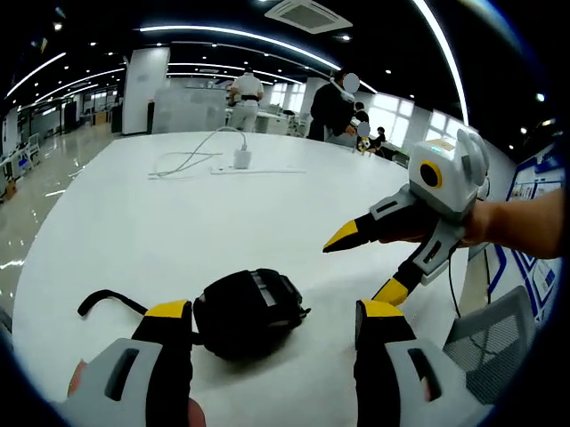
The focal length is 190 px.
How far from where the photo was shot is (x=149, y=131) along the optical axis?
9.747 ft

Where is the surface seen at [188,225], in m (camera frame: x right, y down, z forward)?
(-0.148, 0.014, 0.276)

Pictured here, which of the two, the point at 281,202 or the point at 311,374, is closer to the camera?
the point at 311,374

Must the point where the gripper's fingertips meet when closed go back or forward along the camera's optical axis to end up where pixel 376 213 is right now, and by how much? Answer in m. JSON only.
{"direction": "forward", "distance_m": 0.061}

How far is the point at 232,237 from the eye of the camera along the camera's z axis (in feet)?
0.907

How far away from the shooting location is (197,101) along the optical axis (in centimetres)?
83.2

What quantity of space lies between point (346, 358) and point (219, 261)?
0.195m

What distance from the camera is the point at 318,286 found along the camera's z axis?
234mm

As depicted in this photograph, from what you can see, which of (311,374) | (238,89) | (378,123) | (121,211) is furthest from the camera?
(378,123)

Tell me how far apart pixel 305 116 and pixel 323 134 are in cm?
436.5

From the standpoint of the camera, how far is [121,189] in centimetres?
30.9

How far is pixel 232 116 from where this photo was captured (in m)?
2.323

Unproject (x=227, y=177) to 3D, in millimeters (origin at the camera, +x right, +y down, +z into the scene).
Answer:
(-134, -98, 452)

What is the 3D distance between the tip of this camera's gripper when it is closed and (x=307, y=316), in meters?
0.098

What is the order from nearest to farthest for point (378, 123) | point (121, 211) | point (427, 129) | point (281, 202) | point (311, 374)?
point (311, 374) < point (121, 211) < point (281, 202) < point (427, 129) < point (378, 123)

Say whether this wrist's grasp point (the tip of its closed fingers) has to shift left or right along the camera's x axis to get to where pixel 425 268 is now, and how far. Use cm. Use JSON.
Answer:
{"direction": "right", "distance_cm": 12.3}

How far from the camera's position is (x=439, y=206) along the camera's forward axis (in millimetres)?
136

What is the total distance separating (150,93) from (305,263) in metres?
4.425

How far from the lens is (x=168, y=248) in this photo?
227mm

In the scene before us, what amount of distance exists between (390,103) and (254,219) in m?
6.464

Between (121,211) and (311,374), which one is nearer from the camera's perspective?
(311,374)

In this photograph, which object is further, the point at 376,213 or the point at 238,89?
the point at 238,89

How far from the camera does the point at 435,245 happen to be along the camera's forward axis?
0.430 feet

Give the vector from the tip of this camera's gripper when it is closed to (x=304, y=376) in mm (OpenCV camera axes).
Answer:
(18, 94, 15)

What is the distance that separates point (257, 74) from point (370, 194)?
6.627 m

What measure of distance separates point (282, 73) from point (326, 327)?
693.5cm

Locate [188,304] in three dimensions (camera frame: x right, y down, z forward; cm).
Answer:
(-5.6, 5.3, 9.5)
